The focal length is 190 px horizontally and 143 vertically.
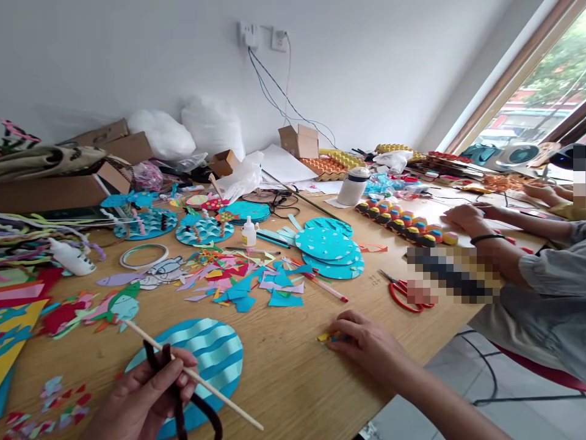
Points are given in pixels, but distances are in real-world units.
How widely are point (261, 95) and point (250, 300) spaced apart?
1237mm

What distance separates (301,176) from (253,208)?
432 millimetres

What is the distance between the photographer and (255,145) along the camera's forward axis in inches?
41.07

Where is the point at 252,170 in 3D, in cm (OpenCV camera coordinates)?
(-14.7, -23.3, 67.4)

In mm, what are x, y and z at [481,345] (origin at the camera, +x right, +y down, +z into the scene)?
(956, 844, 1038)

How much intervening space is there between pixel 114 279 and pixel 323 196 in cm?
71.6

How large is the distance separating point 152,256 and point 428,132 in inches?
105.38

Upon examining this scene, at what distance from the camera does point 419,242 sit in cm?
55.1

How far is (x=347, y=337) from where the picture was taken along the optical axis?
313 mm

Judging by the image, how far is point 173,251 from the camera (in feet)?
1.436

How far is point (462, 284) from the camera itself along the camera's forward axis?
450mm

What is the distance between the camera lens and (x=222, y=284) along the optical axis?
37.2 cm

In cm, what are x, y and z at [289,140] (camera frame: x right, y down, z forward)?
(-2.5, -58.3, 105.6)

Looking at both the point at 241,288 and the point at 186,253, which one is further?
the point at 186,253

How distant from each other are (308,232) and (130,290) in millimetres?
424

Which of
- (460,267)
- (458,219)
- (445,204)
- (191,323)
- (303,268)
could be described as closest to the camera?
(191,323)

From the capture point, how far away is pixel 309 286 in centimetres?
39.4

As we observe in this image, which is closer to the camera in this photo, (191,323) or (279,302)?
(191,323)

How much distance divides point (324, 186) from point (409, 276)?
611mm

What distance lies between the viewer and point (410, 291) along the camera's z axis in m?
0.414

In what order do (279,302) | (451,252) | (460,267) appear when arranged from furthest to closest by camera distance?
(451,252) > (460,267) > (279,302)

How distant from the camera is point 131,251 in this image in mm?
421

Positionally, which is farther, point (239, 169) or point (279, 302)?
point (239, 169)
